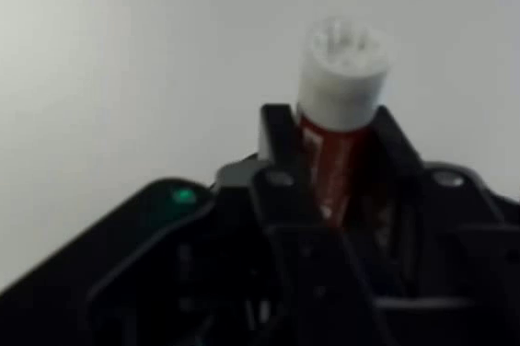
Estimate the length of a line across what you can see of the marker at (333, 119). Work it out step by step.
Actual size: about 1.6 cm
Opposite edges: (297, 110), (367, 129)
Size in pixels = sqrt((367 - 297)^2 + (129 - 110)^2) = 73 px
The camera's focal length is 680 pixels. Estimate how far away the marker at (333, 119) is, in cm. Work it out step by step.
Depth = focal length * actual size / size in pixels = 680 * 1.6 / 73 = 14.9 cm
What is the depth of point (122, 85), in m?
0.324
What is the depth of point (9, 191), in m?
0.323
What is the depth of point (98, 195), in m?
0.319
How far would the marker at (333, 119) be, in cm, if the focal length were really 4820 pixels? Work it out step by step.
Depth = focal length * actual size / size in pixels = 4820 * 1.6 / 73 = 105.6 cm
